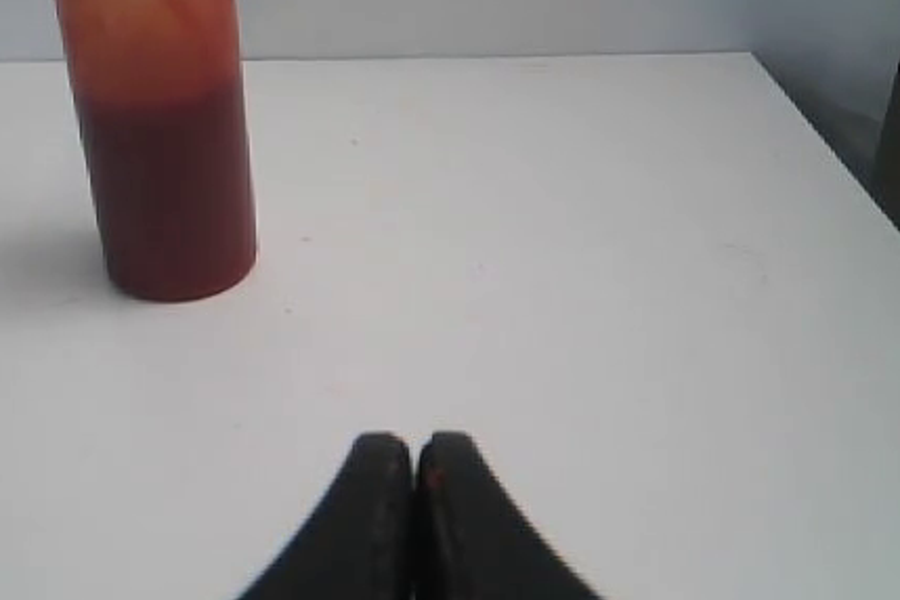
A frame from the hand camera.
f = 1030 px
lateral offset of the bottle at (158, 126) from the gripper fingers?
10.0 cm to the left
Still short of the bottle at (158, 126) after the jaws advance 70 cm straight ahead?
no
